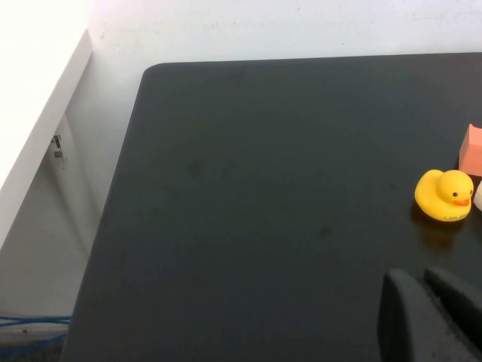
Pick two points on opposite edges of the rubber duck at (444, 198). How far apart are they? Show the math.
Real span ≈ 4.5 cm
Opposite edges: (444, 172), (444, 220)
Span in pixels = 220 − 172 = 48 px
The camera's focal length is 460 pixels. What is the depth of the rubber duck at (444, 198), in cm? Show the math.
Depth = focal length × real span / span in pixels = 460 × 4.5 / 48 = 43.1 cm
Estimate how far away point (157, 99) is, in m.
0.610
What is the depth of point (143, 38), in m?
0.672
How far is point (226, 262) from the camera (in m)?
0.398
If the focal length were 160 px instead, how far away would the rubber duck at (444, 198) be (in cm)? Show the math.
Depth = focal length × real span / span in pixels = 160 × 4.5 / 48 = 15.0 cm
